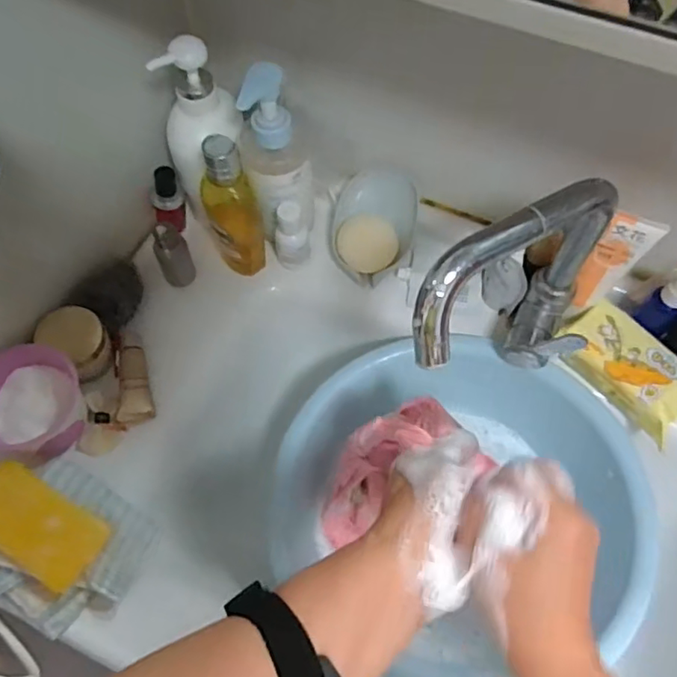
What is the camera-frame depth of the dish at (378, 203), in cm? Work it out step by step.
Opposite edges: (373, 167), (373, 287)
Real size across the view ≈ 12.2 cm
Apparent size = 287 - 167 = 120 px
Focal length ≈ 580 px
Depth = focal length · real size / apparent size = 580 · 12.2 / 120 = 59.0 cm
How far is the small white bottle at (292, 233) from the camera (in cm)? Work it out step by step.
Opposite edges: (289, 199), (293, 267)
Real size across the view ≈ 6.8 cm
Apparent size = √((293 - 289)² + (267 - 199)²) = 68 px
Depth = focal length · real size / apparent size = 580 · 6.8 / 68 = 58.0 cm
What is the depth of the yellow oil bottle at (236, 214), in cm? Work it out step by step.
Opposite edges: (208, 135), (254, 274)
Real size across the view ≈ 13.7 cm
Apparent size = √((254 - 208)² + (274 - 135)²) = 146 px
Depth = focal length · real size / apparent size = 580 · 13.7 / 146 = 54.4 cm
